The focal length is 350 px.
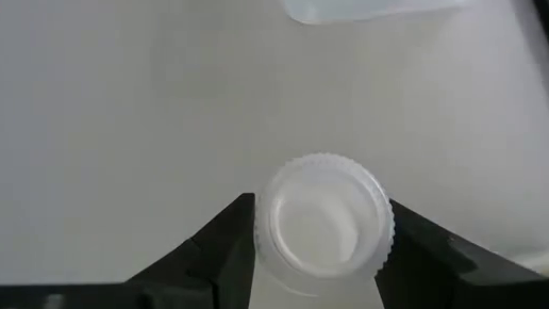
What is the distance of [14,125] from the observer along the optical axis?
24.7 cm

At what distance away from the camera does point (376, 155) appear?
0.259 m

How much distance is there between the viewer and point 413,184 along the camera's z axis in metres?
0.256

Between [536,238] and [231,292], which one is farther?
[536,238]

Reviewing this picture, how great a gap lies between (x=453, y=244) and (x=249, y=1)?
26.0 centimetres

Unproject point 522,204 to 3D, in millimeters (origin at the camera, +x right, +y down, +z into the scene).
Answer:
(191, 38, 257)

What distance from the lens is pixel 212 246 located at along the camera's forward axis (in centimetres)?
7.0

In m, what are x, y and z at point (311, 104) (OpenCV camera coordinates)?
(0.028, -0.038, 0.264)

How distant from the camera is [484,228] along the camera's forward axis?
252mm

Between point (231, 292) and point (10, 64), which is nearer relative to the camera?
point (231, 292)

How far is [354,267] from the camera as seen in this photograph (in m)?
0.070

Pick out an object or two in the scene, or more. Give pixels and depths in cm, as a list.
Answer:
- white ribbed cap (323,223): 6.9 cm

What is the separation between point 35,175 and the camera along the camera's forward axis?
9.48 inches

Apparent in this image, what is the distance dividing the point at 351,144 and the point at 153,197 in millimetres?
148

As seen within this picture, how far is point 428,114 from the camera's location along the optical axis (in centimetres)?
26.9

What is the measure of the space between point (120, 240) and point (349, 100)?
19.3cm

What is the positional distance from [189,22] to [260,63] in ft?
0.212

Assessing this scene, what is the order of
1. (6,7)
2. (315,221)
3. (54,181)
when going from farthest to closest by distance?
(6,7), (54,181), (315,221)
